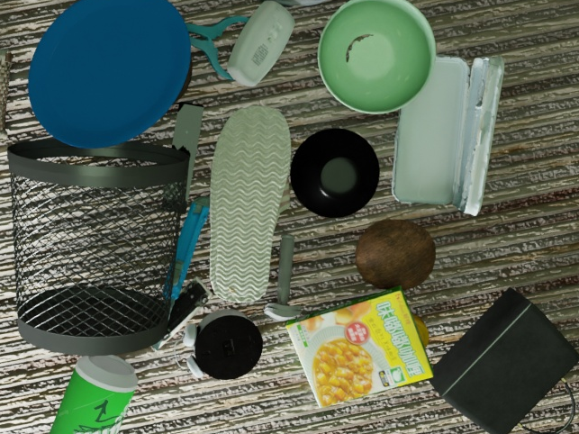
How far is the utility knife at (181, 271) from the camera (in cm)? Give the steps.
Edge pixels: (198, 197), (161, 346)
Real span across the view ≈ 20.8 cm
Span in pixels = √((198 - 161)² + (346 - 197)²) = 154 px
Focal length ≈ 830 px
Depth = focal length · real span / span in pixels = 830 · 20.8 / 154 = 112.1 cm
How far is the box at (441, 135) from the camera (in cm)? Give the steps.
Edge pixels: (457, 57), (433, 204)
Real span across the view ≈ 19.6 cm
Span in pixels = √((457 - 433)² + (204 - 57)²) = 149 px
Depth = focal length · real span / span in pixels = 830 · 19.6 / 149 = 109.2 cm
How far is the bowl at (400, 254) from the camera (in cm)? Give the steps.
Edge pixels: (355, 254), (435, 254)
Real span across the view ≈ 11.2 cm
Span in pixels = 435 - 355 = 80 px
Depth = focal length · real span / span in pixels = 830 · 11.2 / 80 = 116.2 cm
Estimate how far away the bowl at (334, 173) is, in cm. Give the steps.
Edge pixels: (289, 173), (379, 173)
Real span across the view ≈ 12.1 cm
Span in pixels = 379 - 289 = 90 px
Depth = focal length · real span / span in pixels = 830 · 12.1 / 90 = 111.6 cm
